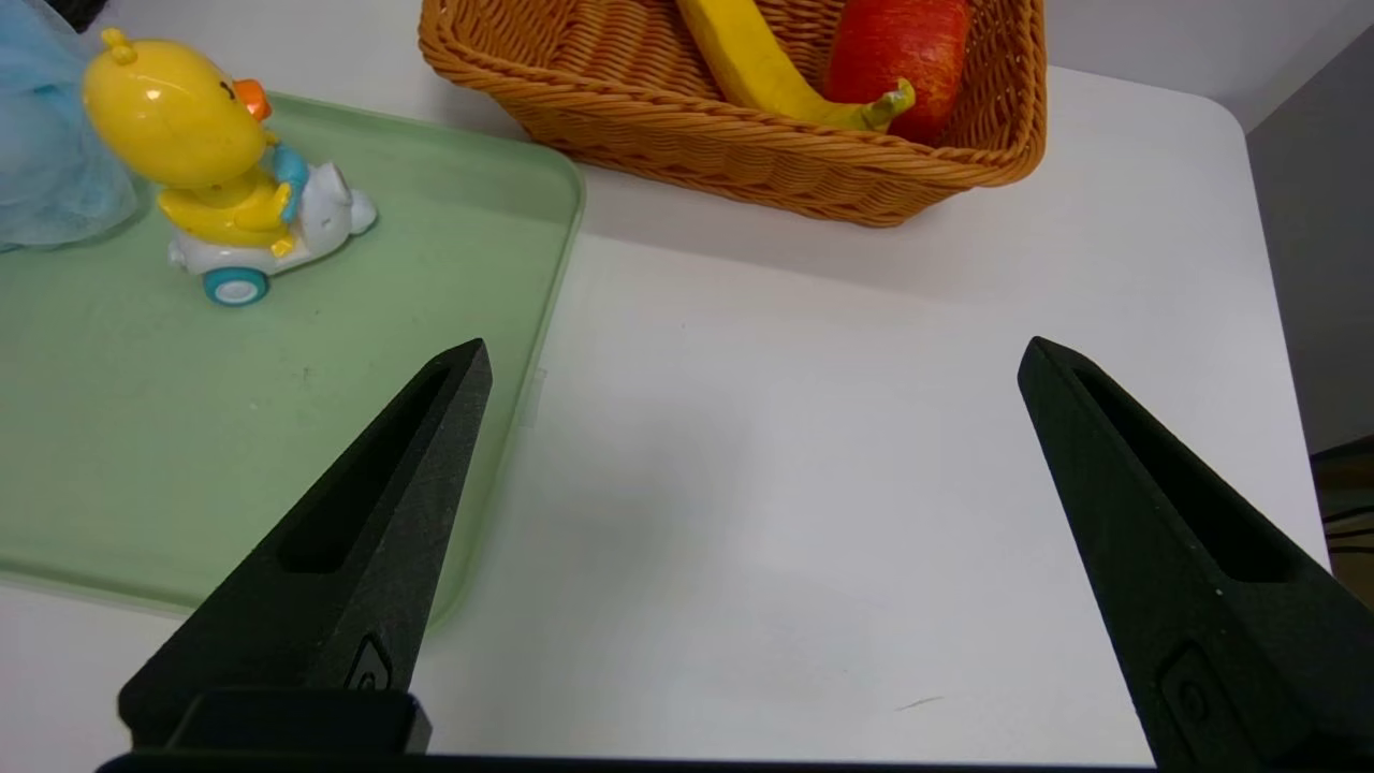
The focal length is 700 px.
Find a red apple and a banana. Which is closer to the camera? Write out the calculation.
Red apple: pixel (899, 35), depth ~ 33.4 cm
Banana: pixel (760, 82), depth ~ 37.3 cm
Compare the depths: 33.4 < 37.3
Closer to the camera: red apple
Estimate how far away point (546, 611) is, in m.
0.30
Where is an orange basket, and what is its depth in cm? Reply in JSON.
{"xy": [637, 98], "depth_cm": 30.4}
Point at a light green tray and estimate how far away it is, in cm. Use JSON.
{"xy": [188, 404], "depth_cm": 31.8}
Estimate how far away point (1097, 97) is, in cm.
45.5
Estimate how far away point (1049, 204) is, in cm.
41.3
